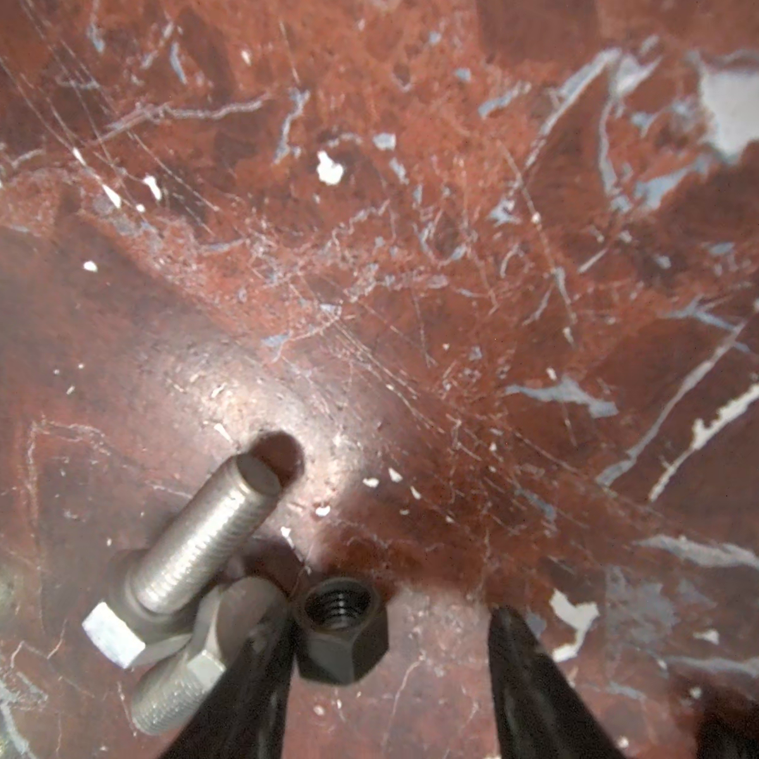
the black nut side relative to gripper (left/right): Left
